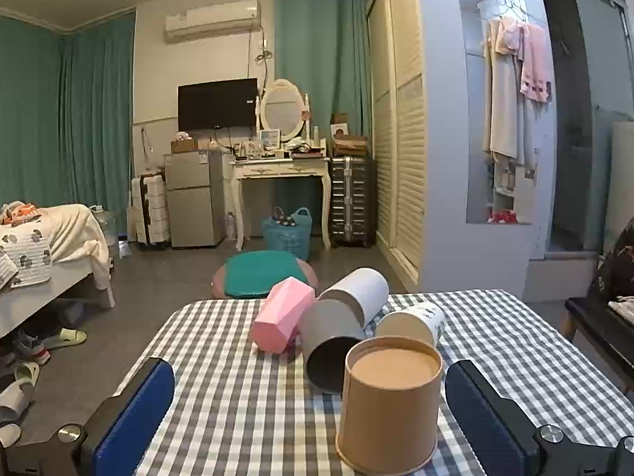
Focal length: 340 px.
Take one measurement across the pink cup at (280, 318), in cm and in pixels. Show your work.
Real size ≈ 10.7 cm
Edges: (264, 352), (299, 280)
Size in the image = sqrt((299 - 264)^2 + (352 - 280)^2) = 80 px
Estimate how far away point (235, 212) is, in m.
2.645
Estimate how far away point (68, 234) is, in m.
1.276
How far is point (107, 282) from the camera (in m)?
1.590
